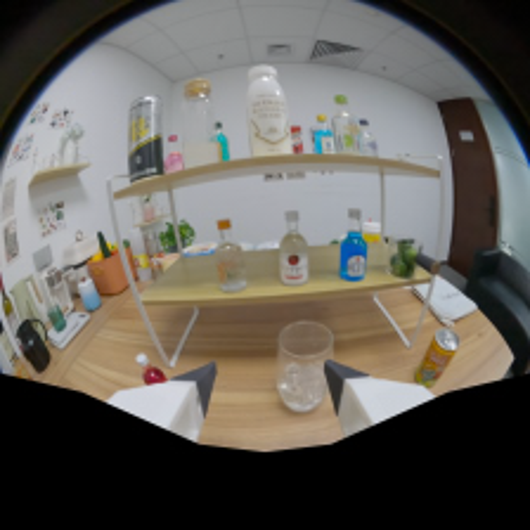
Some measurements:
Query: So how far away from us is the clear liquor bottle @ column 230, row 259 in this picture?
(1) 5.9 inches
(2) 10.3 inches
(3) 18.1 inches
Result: 2
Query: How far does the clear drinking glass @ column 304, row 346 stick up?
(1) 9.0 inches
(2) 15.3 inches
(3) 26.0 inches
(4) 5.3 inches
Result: 4
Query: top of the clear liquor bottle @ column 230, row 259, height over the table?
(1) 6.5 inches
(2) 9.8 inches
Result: 2
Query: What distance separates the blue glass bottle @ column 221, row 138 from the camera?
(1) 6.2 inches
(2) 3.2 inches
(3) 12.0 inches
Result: 3
